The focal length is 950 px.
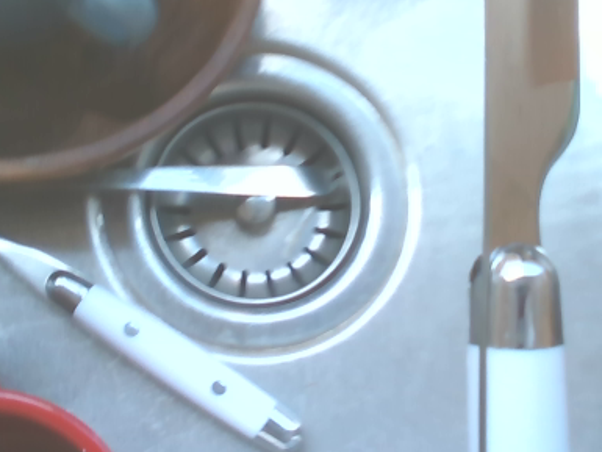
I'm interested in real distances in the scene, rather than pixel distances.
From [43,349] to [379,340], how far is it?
0.377 feet

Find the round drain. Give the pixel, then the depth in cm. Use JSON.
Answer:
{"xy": [250, 207], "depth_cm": 35.4}

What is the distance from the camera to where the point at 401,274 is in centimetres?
34.4

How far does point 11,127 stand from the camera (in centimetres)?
32.4

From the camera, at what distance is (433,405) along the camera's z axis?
1.100 feet

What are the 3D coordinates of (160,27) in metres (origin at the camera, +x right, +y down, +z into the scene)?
(-0.050, -0.071, 0.336)

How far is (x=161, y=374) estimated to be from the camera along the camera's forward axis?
31.9 cm

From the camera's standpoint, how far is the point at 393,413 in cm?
33.3

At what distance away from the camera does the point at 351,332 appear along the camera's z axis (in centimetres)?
33.8

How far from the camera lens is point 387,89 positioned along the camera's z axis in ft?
1.164

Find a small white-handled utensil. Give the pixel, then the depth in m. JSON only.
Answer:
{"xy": [171, 351], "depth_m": 0.319}

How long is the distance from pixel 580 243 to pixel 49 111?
0.646 feet

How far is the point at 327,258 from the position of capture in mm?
351

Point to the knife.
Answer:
[529, 93]

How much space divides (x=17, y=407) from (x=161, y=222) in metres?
0.112

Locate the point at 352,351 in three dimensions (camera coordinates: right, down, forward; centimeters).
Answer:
(1.8, 4.4, 33.6)

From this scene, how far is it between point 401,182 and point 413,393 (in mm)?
76
